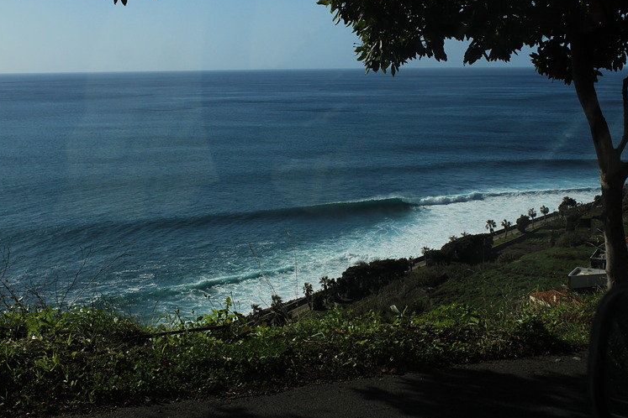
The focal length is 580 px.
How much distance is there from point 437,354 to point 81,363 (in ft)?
8.38

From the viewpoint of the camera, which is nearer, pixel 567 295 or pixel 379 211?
pixel 567 295

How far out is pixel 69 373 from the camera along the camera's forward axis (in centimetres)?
385

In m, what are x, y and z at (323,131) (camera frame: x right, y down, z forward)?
(1.08, -9.07, 68.15)

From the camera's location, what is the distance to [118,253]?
28.1m

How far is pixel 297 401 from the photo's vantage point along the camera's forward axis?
372 centimetres

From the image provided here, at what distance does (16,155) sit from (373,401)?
54.1 metres

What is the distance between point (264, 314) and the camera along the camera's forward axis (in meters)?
6.42

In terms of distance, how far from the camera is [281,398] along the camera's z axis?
3.77m

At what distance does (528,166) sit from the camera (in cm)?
4884

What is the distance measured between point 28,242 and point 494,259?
74.6ft

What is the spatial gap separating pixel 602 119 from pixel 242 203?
1249 inches

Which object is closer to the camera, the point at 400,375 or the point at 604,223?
the point at 400,375

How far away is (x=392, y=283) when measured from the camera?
16.6 metres

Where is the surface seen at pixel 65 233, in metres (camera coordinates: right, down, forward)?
(-12.66, 1.26, 29.85)

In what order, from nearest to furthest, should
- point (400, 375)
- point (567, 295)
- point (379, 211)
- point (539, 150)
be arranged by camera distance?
point (400, 375) → point (567, 295) → point (379, 211) → point (539, 150)

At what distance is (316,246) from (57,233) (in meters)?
13.2

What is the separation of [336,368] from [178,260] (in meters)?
22.6

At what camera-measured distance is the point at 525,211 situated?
32.4 metres

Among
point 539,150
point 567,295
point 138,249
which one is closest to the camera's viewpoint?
point 567,295

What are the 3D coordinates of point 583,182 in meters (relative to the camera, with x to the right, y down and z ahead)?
(19.05, -1.87, 41.15)

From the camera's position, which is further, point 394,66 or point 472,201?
point 472,201

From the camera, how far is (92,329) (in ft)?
14.8
